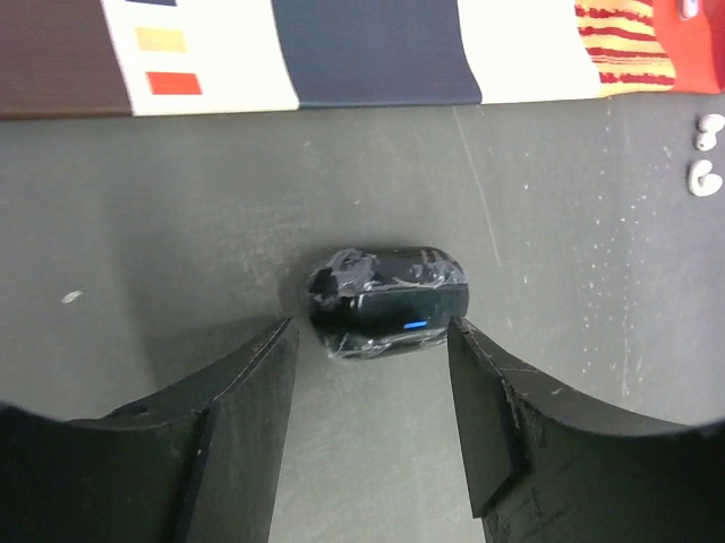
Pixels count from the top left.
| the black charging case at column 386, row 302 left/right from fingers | right by 0.5 centimeters |
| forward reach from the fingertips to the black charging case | 0.5 centimeters |
